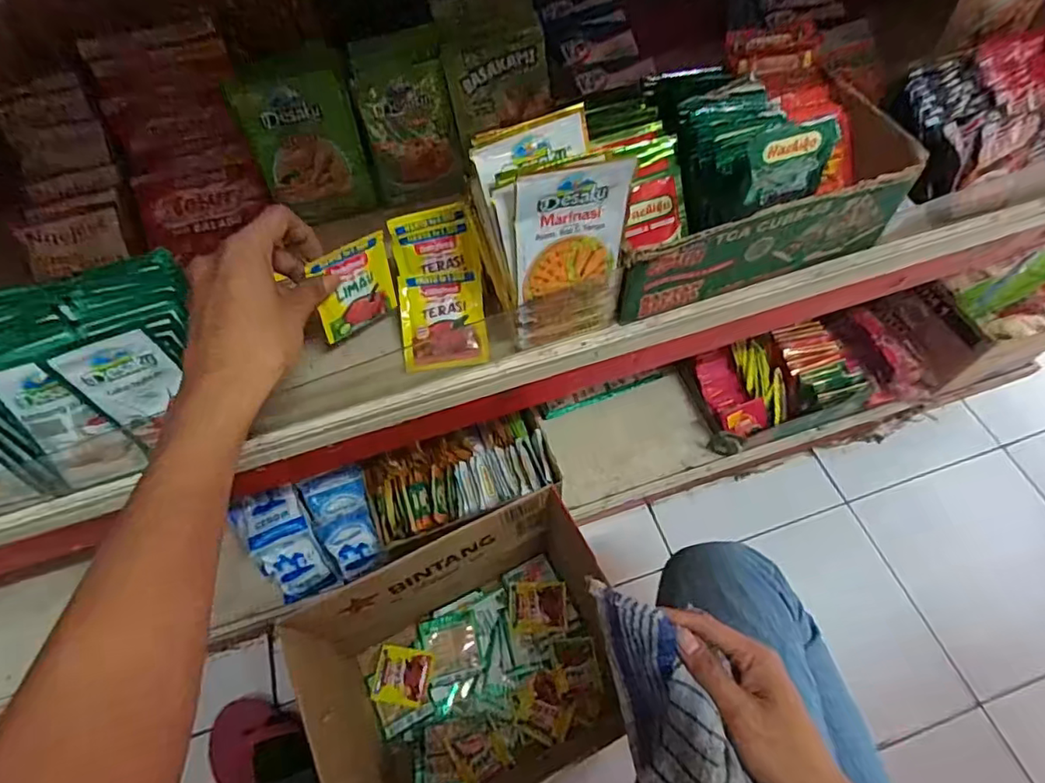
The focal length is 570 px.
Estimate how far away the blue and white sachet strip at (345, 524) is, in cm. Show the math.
Opposite edges: (328, 474), (361, 575)
Physical span ≈ 14.8 cm
Apparent span = √((361 - 328)² + (575 - 474)²) = 106 px
Depth = focal length · physical span / apparent span = 570 · 14.8 / 106 = 79.6 cm
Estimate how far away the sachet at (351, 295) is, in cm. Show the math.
Opposite edges: (341, 246), (366, 327)
Physical span ≈ 6.6 cm
Apparent span = √((366 - 341)² + (327 - 246)²) = 85 px
Depth = focal length · physical span / apparent span = 570 · 6.6 / 85 = 44.3 cm
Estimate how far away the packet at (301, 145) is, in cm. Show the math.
Opposite edges: (275, 74), (316, 222)
Physical span ≈ 13.9 cm
Apparent span = √((316 - 275)² + (222 - 74)²) = 154 px
Depth = focal length · physical span / apparent span = 570 · 13.9 / 154 = 51.4 cm
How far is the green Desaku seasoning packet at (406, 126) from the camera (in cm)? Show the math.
Opposite edges: (390, 33), (427, 202)
Physical span ≈ 16.8 cm
Apparent span = √((427 - 390)² + (202 - 33)²) = 173 px
Depth = focal length · physical span / apparent span = 570 · 16.8 / 173 = 55.4 cm
